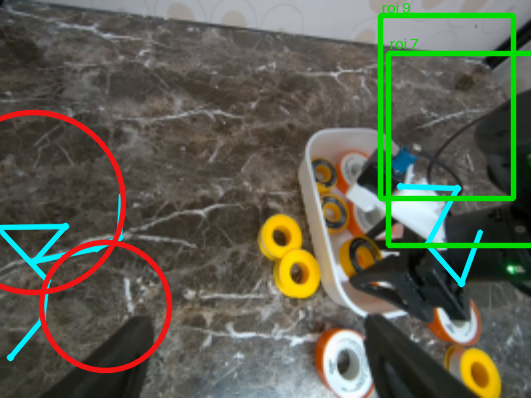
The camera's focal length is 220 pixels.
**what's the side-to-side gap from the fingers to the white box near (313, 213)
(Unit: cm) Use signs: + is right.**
7.9

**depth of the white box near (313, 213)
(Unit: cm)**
31.4

